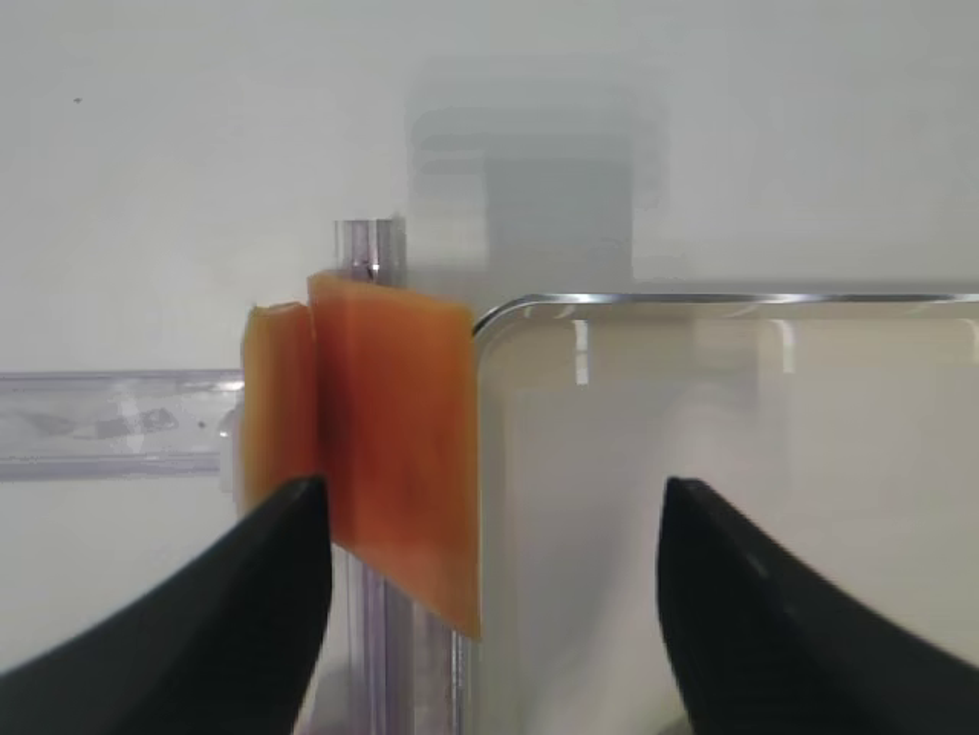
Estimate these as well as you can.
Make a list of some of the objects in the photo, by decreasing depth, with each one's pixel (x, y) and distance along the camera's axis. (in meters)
beige tray: [846, 427]; 0.278 m
clear plastic tube: [107, 424]; 0.253 m
orange block: [396, 368]; 0.192 m
orange block: [279, 409]; 0.175 m

